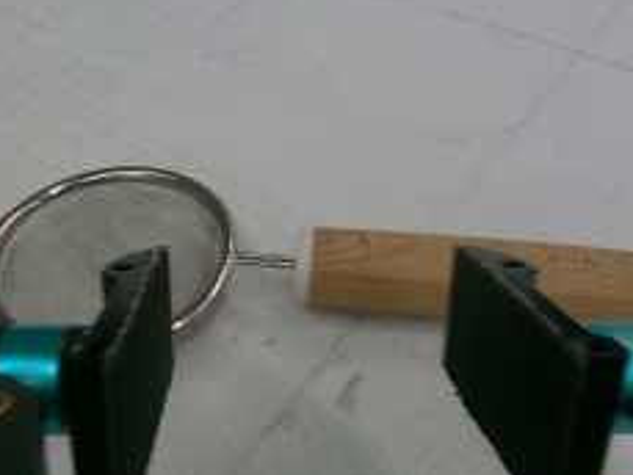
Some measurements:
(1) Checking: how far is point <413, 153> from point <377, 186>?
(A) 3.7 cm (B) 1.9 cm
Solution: B
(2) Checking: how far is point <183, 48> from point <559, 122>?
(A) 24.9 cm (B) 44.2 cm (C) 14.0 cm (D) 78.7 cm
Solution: C
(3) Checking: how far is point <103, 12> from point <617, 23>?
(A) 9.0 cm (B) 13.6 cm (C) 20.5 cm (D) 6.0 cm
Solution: C
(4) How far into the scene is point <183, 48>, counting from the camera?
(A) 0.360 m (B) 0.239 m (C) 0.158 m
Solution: B
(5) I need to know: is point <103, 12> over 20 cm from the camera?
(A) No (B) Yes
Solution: B
